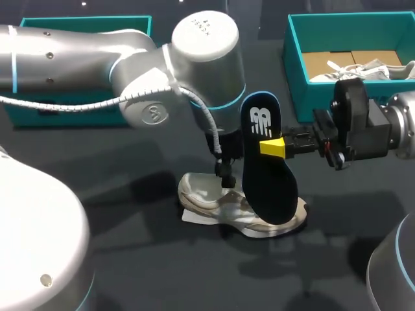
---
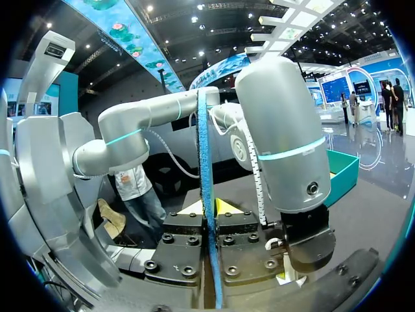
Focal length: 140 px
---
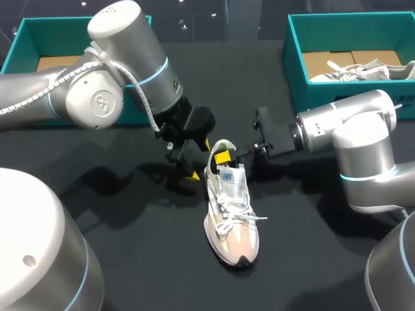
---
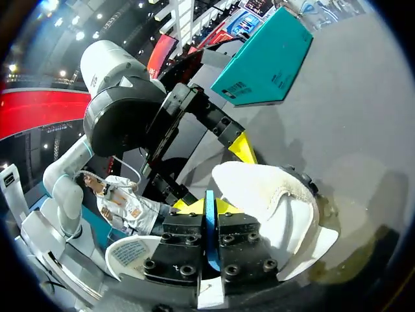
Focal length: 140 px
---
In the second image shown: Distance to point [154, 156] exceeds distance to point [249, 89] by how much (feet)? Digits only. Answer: 8.3
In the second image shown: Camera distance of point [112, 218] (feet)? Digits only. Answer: 4.2
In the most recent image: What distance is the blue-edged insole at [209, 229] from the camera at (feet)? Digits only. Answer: 0.3
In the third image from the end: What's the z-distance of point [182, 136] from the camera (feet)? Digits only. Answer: 8.6
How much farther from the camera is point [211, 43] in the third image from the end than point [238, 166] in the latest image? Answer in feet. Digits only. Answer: 16.1
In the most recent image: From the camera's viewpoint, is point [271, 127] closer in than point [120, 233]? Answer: yep
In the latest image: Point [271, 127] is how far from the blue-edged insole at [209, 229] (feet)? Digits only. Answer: 0.8
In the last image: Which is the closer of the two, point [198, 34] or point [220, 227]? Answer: point [220, 227]
